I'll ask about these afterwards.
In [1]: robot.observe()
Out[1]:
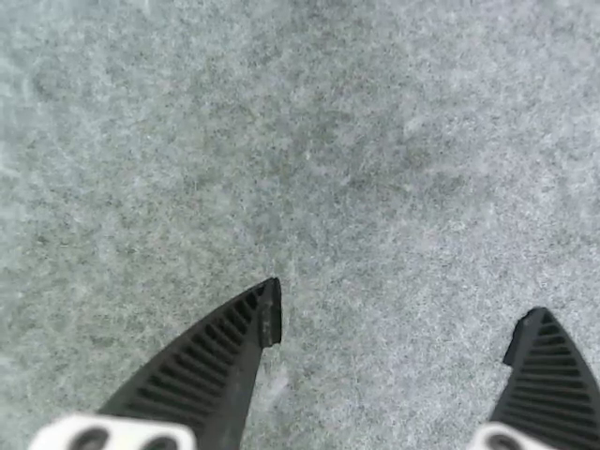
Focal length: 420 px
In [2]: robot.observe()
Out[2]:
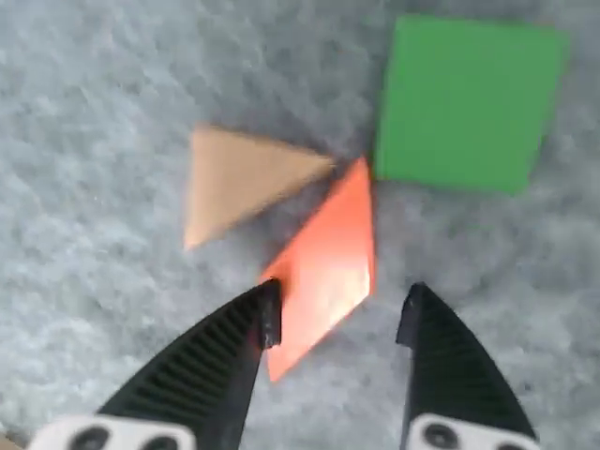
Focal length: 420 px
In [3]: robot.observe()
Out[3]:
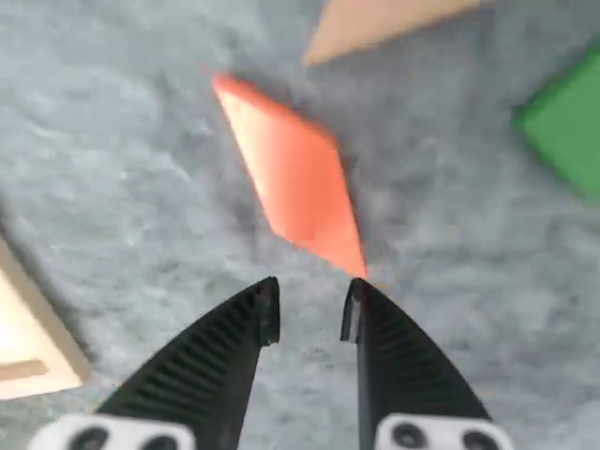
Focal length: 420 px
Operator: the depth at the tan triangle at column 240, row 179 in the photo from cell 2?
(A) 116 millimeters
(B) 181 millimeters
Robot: (A)
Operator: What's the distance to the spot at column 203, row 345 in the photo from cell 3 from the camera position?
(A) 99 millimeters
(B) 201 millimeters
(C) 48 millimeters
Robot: (A)
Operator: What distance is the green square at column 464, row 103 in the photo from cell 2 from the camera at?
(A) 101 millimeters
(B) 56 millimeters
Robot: (A)
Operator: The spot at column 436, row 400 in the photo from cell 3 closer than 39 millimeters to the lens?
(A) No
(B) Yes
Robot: (A)
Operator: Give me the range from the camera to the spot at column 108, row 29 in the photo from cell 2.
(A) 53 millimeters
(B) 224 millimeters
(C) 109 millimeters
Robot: (C)
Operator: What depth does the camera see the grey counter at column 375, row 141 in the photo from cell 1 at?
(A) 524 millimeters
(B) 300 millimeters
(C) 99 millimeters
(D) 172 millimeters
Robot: (D)
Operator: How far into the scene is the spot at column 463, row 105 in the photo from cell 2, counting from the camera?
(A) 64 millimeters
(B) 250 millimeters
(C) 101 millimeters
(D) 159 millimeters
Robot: (C)
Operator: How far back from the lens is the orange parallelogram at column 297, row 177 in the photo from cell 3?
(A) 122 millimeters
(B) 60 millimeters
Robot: (A)
